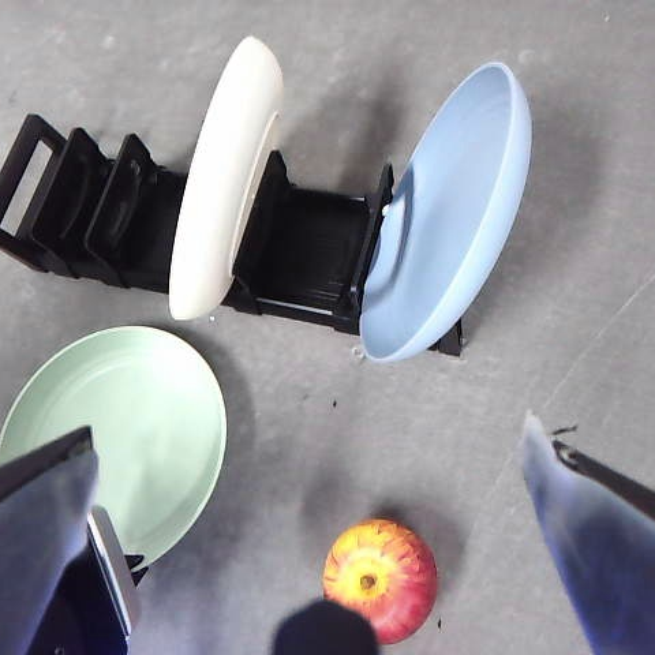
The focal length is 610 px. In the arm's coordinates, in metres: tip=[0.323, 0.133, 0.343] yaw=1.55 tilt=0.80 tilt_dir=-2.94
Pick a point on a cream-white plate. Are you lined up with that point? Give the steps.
Cream-white plate: pixel (227, 169)
Where the gripper would land, going straight down: (406, 539)
Error right in the picture ≈ -0.080 m
Error up in the picture ≈ 0.183 m
Picture right, in the arm's axes = (cos(yaw), sin(yaw)) = (cos(1.55), sin(1.55)) = (0.021, 1.000)
Picture up, in the arm's axes = (-sin(yaw), cos(yaw)) = (-1.000, 0.021)
Move = error right · picture right + error up · picture up = -0.080 · (0.021, 1.000) + 0.183 · (-1.000, 0.021) = (-0.185, -0.076) m
Target = tip + move = (0.323, 0.133) + (-0.185, -0.076) = (0.138, 0.057) m
Length of the move = √((-0.185)² + (-0.076)²) = 0.200 m
Lined up (within 0.02 m)? 0.200 ≥ 0.02, so no
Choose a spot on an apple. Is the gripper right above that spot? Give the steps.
Apple: pixel (381, 577)
Where the gripper would land, going straight down: (406, 539)
Error right in the picture ≈ -0.016 m
Error up in the picture ≈ -0.022 m
Picture right, in the arm's axes = (cos(yaw), sin(yaw)) = (cos(1.55), sin(1.55)) = (0.021, 1.000)
Picture up, in the arm's axes = (-sin(yaw), cos(yaw)) = (-1.000, 0.021)
Move = error right · picture right + error up · picture up = -0.016 · (0.021, 1.000) + (-0.022) · (-1.000, 0.021) = (0.022, -0.016) m
Target = tip + move = (0.323, 0.133) + (0.022, -0.016) = (0.345, 0.117) m
Length of the move = √(0.022² + (-0.016)²) = 0.027 m
Lined up (within 0.02 m)? 0.027 ≥ 0.02, so no
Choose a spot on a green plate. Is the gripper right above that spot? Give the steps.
Green plate: pixel (116, 425)
Where the gripper would land, going straight down: (406, 539)
Error right in the picture ≈ -0.237 m
Error up in the picture ≈ 0.094 m
Picture right, in the arm's axes = (cos(yaw), sin(yaw)) = (cos(1.55), sin(1.55)) = (0.021, 1.000)
Picture up, in the arm's axes = (-sin(yaw), cos(yaw)) = (-1.000, 0.021)
Move = error right · picture right + error up · picture up = -0.237 · (0.021, 1.000) + 0.094 · (-1.000, 0.021) = (-0.099, -0.235) m
Target = tip + move = (0.323, 0.133) + (-0.099, -0.235) = (0.224, -0.102) m
Length of the move = √((-0.099)² + (-0.235)²) = 0.255 m
Lined up (within 0.02 m)? 0.255 ≥ 0.02, so no
